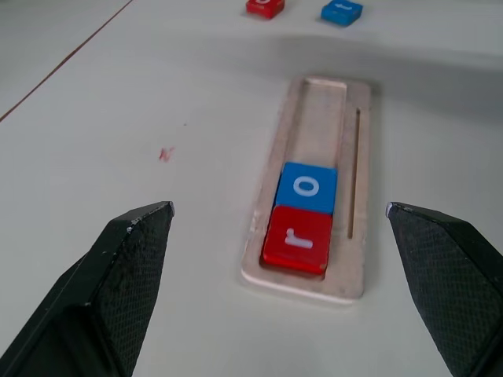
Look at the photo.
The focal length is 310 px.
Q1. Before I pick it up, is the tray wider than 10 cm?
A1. no

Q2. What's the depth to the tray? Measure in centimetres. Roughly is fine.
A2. 15

